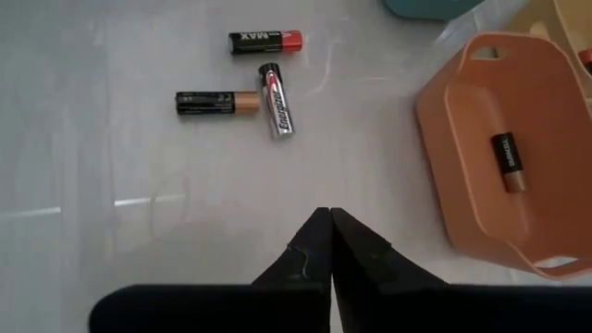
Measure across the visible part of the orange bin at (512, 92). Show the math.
True size ~ 14.8 cm
Edges: (483, 34), (544, 276)
Size in the image = sqrt((544 - 483)**2 + (276 - 34)**2) = 250 px
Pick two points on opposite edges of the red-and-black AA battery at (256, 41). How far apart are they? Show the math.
True size ~ 5.0 cm
Edges: (228, 43), (302, 40)
Size in the image = sqrt((302 - 228)**2 + (43 - 40)**2) = 74 px
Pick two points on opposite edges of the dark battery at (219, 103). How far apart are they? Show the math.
True size ~ 4.8 cm
Edges: (176, 103), (259, 103)
Size in the image = 259 - 176 = 83 px
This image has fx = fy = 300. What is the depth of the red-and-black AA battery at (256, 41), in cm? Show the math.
Depth = focal length * true size / size in the image = 300 * 5.0 / 74 = 20.3 cm
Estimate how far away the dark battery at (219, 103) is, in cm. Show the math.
Depth = focal length * true size / size in the image = 300 * 4.8 / 83 = 17.3 cm
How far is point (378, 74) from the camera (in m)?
0.233
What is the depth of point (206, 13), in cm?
20.1
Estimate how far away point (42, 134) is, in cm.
15.5
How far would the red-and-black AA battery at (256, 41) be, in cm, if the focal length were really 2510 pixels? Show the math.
Depth = focal length * true size / size in the image = 2510 * 5.0 / 74 = 169.6 cm
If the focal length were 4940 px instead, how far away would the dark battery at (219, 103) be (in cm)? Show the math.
Depth = focal length * true size / size in the image = 4940 * 4.8 / 83 = 285.7 cm
